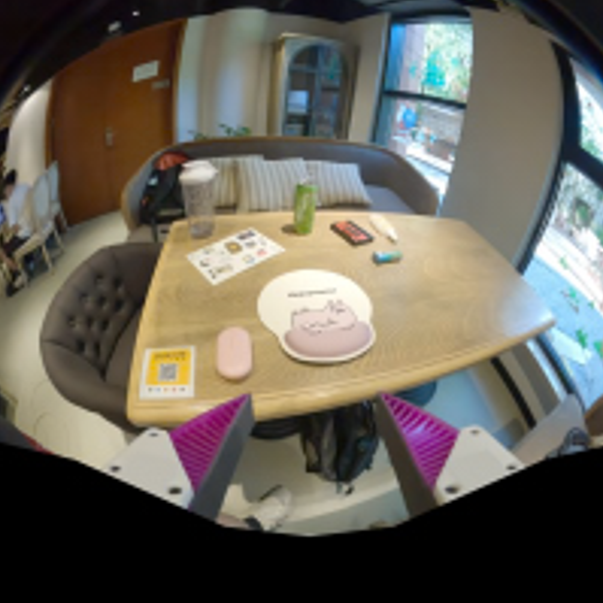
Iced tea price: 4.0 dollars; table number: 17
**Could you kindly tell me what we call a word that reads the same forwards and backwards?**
A palindrome

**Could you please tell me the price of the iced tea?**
4.0 dollars

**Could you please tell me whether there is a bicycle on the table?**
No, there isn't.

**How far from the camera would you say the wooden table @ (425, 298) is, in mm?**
570 mm.

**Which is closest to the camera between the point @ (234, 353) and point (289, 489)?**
The point @ (234, 353).

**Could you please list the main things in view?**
Table, sofa, striped cushions, armchair, green container, clear cup, printed sheets, cat-themed mat, pink oblong case, backpack, windows, door

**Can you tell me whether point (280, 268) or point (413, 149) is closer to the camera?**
Point (280, 268).

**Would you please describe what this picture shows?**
A wide-angle view from a gripper with purple-lined fingers shows a wooden table holding various small items, with a cushioned sofa, a dark armchair and large windows around it.

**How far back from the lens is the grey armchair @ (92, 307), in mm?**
632 mm.

